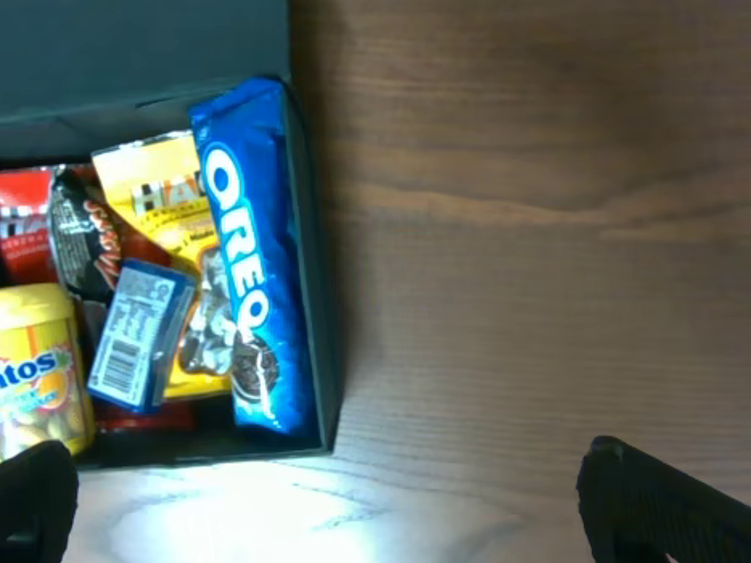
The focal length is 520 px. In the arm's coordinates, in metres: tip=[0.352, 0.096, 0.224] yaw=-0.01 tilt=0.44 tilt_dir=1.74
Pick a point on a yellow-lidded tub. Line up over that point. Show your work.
Yellow-lidded tub: pixel (15, 328)
Where the gripper would land: (356, 342)
Error right in the image ~ -0.166 m
Error up in the image ~ 0.012 m
Image right, in the arm's axes = (cos(yaw), sin(yaw)) = (cos(-0.01), sin(-0.01)) = (1.000, -0.010)
Image up, in the arm's axes = (-sin(yaw), cos(yaw)) = (0.010, 1.000)
Move = error right * image right + error up * image up = -0.166 * (1.000, -0.010) + 0.012 * (0.010, 1.000) = (-0.166, 0.014) m
Goal = tip + move = (0.352, 0.096) + (-0.166, 0.014) = (0.186, 0.110) m
Distance to move = sqrt((-0.166)**2 + 0.014**2) = 0.167 m
Lined up before moving (within 0.02 m)? 0.167 >= 0.02, so no
